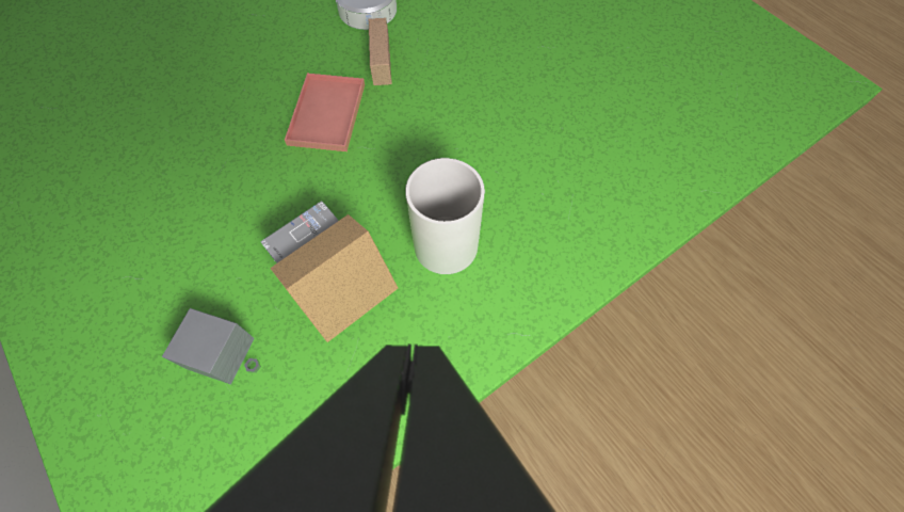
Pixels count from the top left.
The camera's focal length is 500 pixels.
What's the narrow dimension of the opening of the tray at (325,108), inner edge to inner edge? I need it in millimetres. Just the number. 73
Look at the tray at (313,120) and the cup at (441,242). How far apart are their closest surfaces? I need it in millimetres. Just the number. 144
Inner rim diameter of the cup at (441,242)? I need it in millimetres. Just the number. 67
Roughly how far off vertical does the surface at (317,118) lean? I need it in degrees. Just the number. 90
